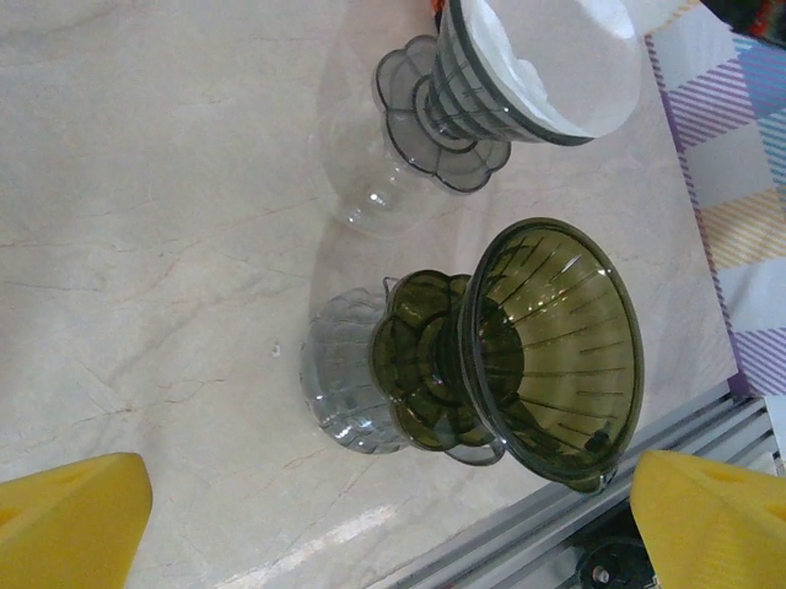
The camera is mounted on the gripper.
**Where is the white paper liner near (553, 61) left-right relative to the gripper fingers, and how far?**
My estimate is 6.9 cm to the right.

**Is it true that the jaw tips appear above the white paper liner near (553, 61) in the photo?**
No.

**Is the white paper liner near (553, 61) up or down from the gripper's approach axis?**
Move up.

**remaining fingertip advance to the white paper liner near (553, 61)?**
Approx. 15.4 cm.

